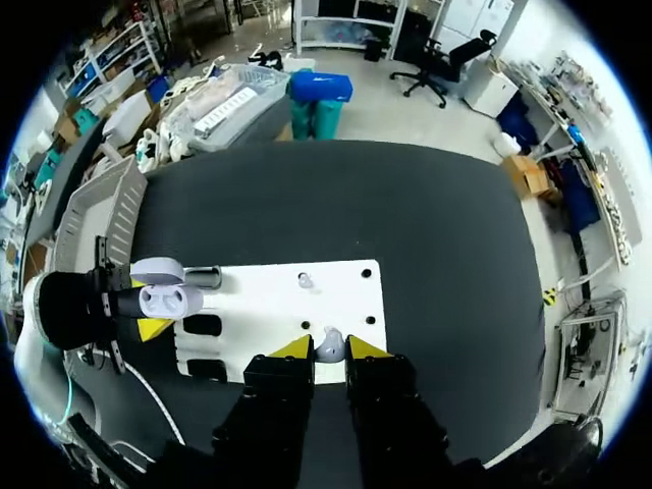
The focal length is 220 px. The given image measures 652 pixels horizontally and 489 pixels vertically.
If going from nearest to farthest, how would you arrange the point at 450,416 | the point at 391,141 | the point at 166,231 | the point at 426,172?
the point at 450,416 < the point at 166,231 < the point at 426,172 < the point at 391,141

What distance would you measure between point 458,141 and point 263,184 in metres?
1.86

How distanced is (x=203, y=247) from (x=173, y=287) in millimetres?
197

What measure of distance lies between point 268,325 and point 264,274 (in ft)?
0.22

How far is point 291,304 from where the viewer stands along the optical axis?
0.26 m

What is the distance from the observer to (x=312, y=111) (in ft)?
3.62

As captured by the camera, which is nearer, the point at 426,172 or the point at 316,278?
the point at 316,278

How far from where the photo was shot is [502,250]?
0.31 metres

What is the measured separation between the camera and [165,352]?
23.6 cm

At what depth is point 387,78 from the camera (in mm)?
1653

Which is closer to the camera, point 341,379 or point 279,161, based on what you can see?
point 341,379

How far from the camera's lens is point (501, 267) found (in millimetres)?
300

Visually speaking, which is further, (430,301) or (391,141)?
(391,141)

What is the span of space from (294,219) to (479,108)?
2645 millimetres

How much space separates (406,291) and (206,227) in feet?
1.03

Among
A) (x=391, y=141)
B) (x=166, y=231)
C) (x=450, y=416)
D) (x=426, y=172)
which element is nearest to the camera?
(x=450, y=416)

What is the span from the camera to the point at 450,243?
0.31 metres

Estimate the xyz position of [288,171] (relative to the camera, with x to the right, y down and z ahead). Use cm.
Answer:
(-6.8, -13.7, 32.7)

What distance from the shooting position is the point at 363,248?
0.973 feet

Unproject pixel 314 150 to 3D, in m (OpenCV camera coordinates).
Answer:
(-0.028, -0.184, 0.343)

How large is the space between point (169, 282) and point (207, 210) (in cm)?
22.9

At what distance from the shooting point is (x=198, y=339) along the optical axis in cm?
24.0

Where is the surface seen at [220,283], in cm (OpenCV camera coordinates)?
(-13.6, 3.5, 24.0)
